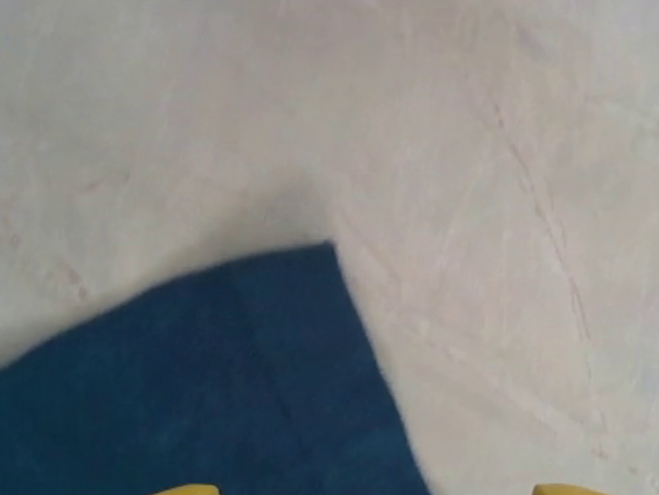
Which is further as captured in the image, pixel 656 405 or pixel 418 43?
pixel 656 405

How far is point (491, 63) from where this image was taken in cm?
17.7

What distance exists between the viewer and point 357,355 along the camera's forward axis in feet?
0.523

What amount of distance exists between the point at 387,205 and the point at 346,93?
0.029 m

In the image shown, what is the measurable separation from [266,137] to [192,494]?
0.088m

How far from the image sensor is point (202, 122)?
14.6cm

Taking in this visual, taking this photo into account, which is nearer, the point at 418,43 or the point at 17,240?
the point at 17,240

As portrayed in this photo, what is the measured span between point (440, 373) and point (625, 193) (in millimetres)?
84

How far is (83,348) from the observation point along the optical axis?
13.5 cm

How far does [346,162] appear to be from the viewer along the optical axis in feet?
0.522

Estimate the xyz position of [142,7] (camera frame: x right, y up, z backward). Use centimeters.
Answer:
(-3.9, 5.1, -14.1)

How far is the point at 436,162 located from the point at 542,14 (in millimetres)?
57

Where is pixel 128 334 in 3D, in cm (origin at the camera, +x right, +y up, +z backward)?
(-4.2, -1.8, -13.9)

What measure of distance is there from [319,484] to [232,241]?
0.062m

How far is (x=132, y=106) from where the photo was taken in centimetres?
14.0

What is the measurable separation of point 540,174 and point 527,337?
0.154 ft

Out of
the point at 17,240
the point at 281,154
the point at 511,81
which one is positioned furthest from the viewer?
the point at 511,81

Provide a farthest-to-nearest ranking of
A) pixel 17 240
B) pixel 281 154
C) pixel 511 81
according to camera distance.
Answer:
1. pixel 511 81
2. pixel 281 154
3. pixel 17 240

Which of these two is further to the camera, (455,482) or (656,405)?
(656,405)

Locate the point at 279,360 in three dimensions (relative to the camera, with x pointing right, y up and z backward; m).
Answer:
(-0.011, -0.026, -0.151)

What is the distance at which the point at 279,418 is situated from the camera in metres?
0.151

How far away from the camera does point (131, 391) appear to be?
139 mm

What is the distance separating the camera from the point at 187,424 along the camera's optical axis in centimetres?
14.3
